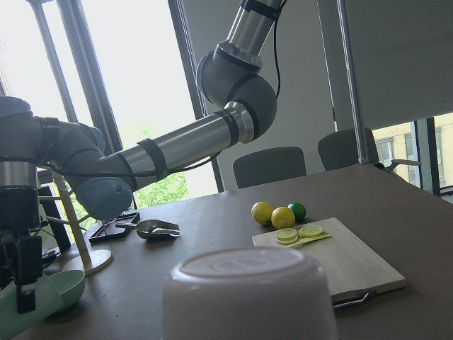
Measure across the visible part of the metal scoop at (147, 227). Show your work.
Real size ≈ 6.5 cm
Edges: (147, 219), (148, 238)
Apparent size = sqrt((148 - 147)^2 + (238 - 219)^2) = 19 px
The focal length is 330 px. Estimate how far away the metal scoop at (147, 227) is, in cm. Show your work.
Distance from the camera = focal length * real size / apparent size = 330 * 6.5 / 19 = 112.9 cm
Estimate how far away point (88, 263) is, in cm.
95.7
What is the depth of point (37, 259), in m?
0.430
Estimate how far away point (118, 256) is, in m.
1.011
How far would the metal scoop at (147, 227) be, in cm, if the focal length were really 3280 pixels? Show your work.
Distance from the camera = focal length * real size / apparent size = 3280 * 6.5 / 19 = 1122.1 cm
